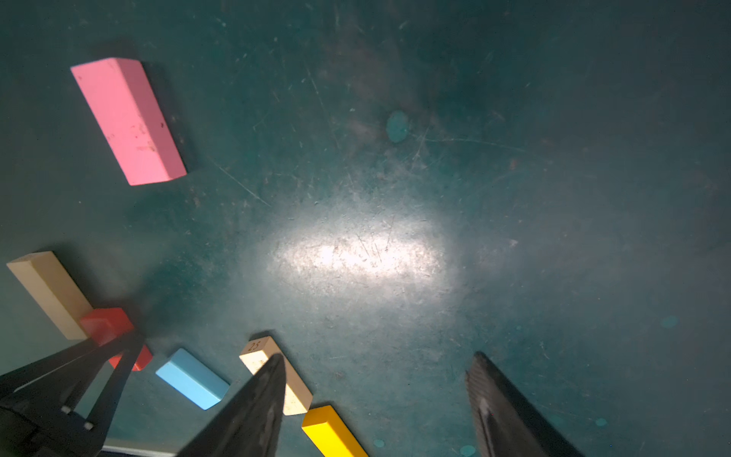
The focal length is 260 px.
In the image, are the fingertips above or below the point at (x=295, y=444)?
Above
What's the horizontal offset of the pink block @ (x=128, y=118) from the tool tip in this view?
Left by 13.4 cm
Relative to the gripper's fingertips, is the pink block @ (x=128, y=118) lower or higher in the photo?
Higher
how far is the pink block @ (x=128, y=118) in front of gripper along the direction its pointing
8.6 cm
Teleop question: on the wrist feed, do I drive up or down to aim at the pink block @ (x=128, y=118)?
Up
